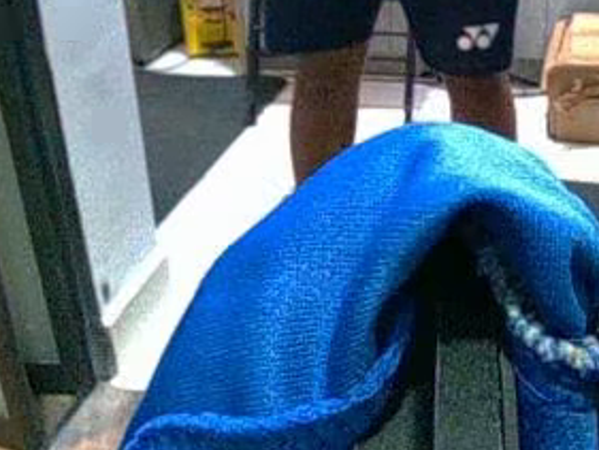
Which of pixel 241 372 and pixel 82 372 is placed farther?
pixel 82 372

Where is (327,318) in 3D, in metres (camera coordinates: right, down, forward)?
(0.003, 0.009, 0.081)

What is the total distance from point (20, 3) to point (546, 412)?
3.452ft

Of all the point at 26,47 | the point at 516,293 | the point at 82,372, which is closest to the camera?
the point at 516,293

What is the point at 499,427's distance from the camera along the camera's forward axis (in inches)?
2.84

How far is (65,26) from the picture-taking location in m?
1.115

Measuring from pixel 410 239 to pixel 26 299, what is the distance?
1149mm

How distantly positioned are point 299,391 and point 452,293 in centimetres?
1.7

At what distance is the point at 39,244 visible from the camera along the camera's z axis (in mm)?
1163

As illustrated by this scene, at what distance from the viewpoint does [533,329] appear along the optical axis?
7.7 centimetres

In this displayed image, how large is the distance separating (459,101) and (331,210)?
111.1 centimetres

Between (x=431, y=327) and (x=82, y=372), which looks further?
(x=82, y=372)

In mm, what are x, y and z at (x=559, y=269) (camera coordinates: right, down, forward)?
(24, 4, 77)

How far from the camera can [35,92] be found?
1.079 m

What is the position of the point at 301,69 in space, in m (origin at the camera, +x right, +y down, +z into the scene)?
(0.004, -0.223, 1.235)

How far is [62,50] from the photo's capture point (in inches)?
43.93

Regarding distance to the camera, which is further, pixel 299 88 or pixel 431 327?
pixel 299 88

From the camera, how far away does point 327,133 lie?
128.1cm

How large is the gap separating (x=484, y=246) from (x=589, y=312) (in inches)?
0.46

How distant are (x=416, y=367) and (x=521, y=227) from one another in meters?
0.016

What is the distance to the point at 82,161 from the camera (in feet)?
3.887

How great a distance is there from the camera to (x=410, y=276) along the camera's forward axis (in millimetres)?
81

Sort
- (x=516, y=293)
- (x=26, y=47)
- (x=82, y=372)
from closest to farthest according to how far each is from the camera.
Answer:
1. (x=516, y=293)
2. (x=26, y=47)
3. (x=82, y=372)
